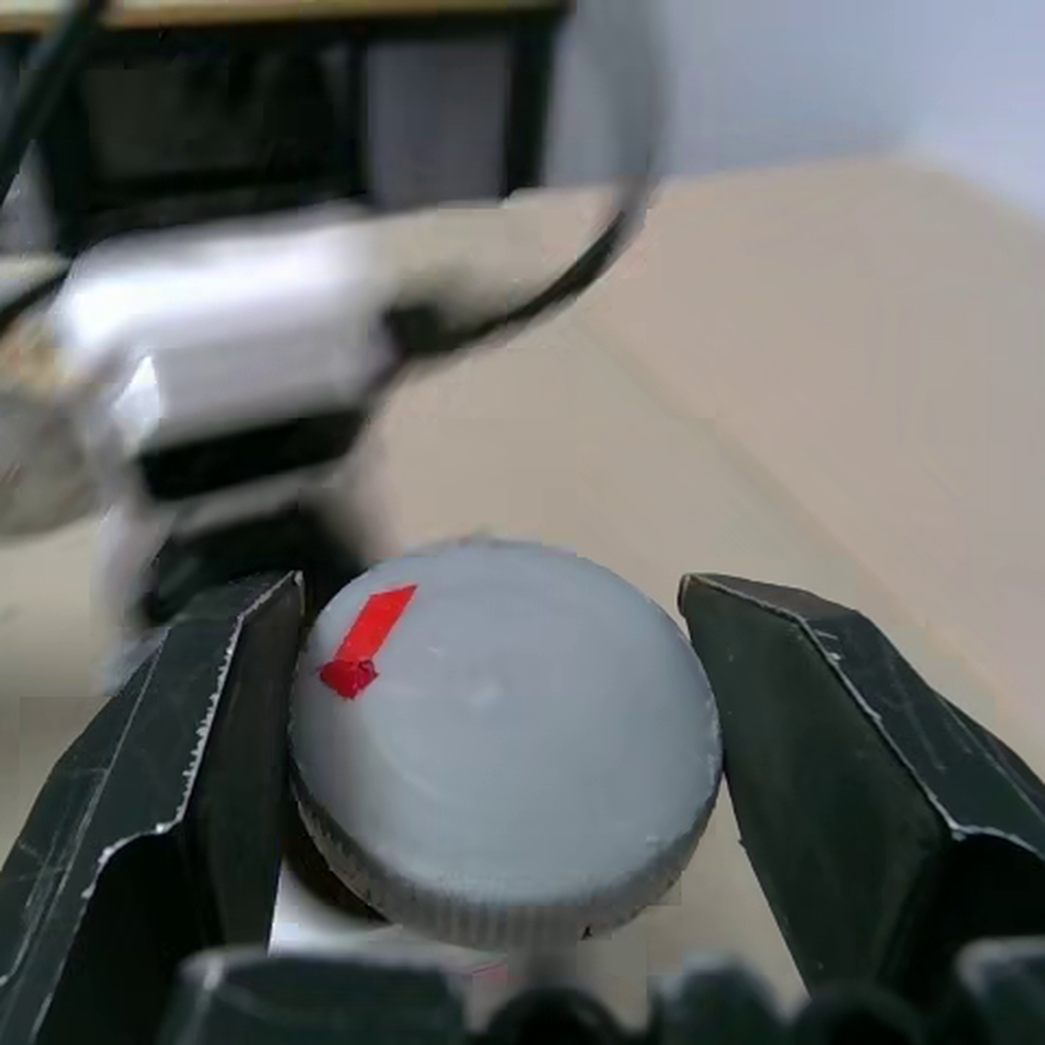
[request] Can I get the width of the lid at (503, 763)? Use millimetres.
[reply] The estimated width of the lid at (503, 763) is 43 mm.
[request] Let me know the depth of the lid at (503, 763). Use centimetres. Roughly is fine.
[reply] The estimated depth of the lid at (503, 763) from the camera is 8 cm.
